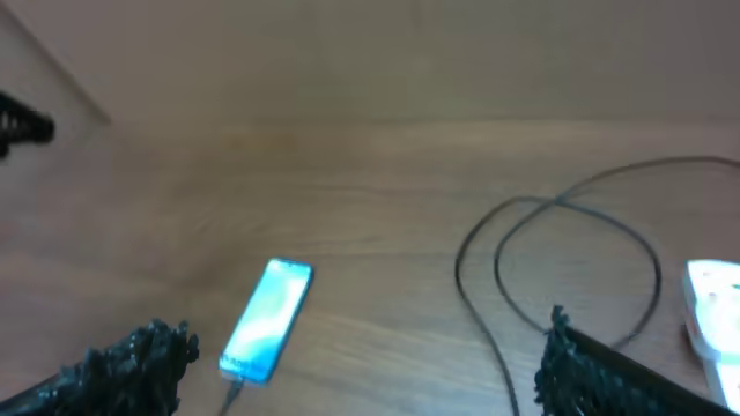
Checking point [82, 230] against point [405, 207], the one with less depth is point [405, 207].
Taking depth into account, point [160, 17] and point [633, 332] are 84 cm apart.
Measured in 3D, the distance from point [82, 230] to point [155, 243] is 20 cm.
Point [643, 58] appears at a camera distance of 49 cm.
